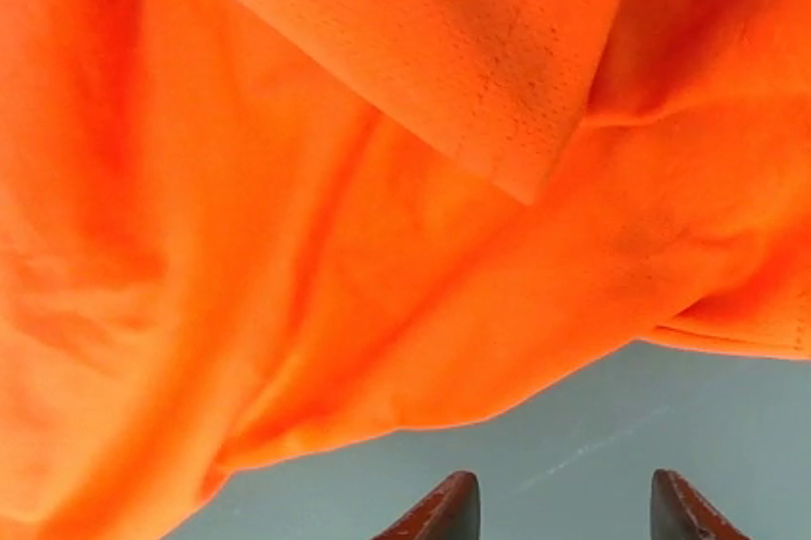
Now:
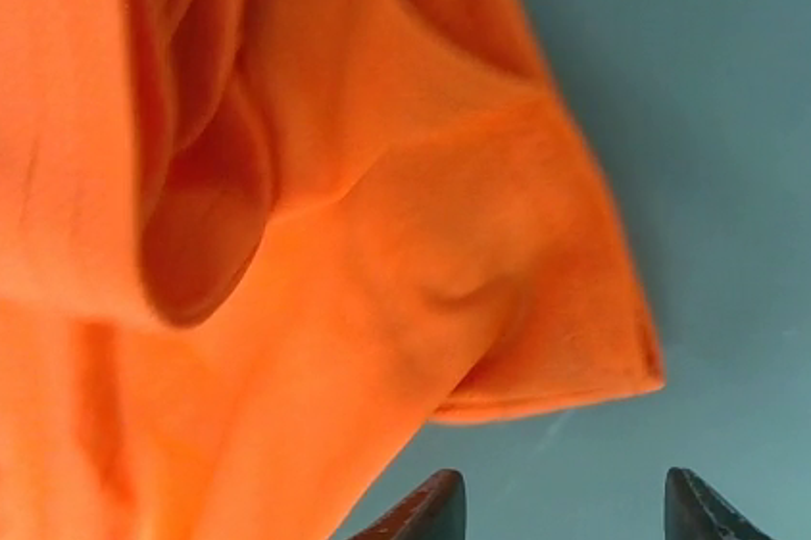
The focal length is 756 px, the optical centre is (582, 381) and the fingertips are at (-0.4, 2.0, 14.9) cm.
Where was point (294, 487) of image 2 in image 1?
[487, 360]
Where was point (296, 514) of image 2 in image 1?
[478, 386]
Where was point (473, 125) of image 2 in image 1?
[794, 97]
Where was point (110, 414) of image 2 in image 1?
[315, 247]
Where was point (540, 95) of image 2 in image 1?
out of view
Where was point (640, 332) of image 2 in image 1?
out of view
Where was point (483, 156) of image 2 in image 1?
[789, 125]
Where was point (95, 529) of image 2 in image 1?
[264, 344]
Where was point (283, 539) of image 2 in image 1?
[453, 405]
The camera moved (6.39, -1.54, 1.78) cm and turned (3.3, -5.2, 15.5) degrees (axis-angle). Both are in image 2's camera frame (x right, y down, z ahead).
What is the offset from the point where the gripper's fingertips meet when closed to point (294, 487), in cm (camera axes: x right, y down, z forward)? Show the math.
Same point in image 1: (487, 360)
Lens distortion: small
Without the rotation = (487, 360) rotated by (-3.3, 5.2, -15.5) degrees = (559, 420)
Parallax in x = 559 - 294 = 265 px
Pixels from centre = 559 - 582 = -23 px
Depth = (focal length · move right - pixels from centre · move ahead) / parallax = (756 · 6.39 - (-23) · 1.78) / 265 = (4830.84 - (-40.94)) / 265 = 4871.78 / 265 = 18.4 cm
Right of the camera = (x - centre x) · depth / focal length = (294 - 582) · 18.4 / 756 = -7.0 cm
Down from the camera = (y - centre y) · depth / focal length = (487 - 381) · 18.4 / 756 = 2.6 cm
Offset = (right, down, depth) - fingertips = (-7.0, 2.6, 18.4) - (-0.4, 2.0, 14.9) = (-6.6, 0.6, 3.5) cm
Between the fingers? no
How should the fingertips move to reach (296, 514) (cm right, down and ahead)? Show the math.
Same point in image 1: (478, 386)
Lens distortion: small
Without the rotation = (478, 386) rotated by (-3.3, 5.2, -15.5) degrees = (557, 447)
Parallax in x = 557 - 296 = 261 px
Pixels from centre = 557 - 582 = -25 px
Depth = (focal length · move right - pixels from centre · move ahead) / parallax = (756 · 6.39 - (-25) · 1.78) / 261 = (4830.84 - (-44.5)) / 261 = 4875.34 / 261 = 18.7 cm
Right of the camera = (x - centre x) · depth / focal length = (296 - 582) · 18.7 / 756 = -7.1 cm
Down from the camera = (y - centre y) · depth / focal length = (514 - 381) · 18.7 / 756 = 3.3 cm
Offset = (right, down, depth) - fingertips = (-7.1, 3.3, 18.7) - (-0.4, 2.0, 14.9) = (-6.7, 1.3, 3.8) cm
Between the fingers? no
